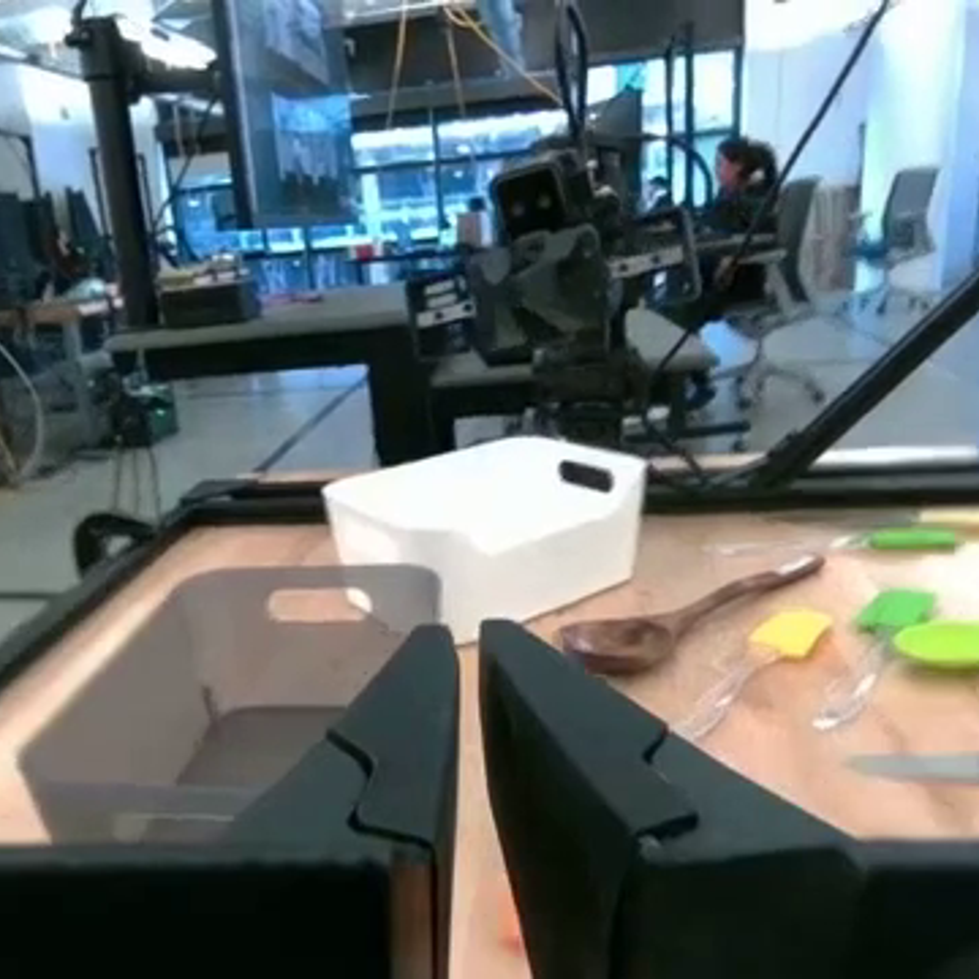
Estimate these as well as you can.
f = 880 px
the grey bin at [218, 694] less than 30 in from the end effector fingertips
A. No
B. Yes
Answer:
B
the brown wooden spoon less than 30 in from the end effector fingertips
A. No
B. Yes
Answer:
B
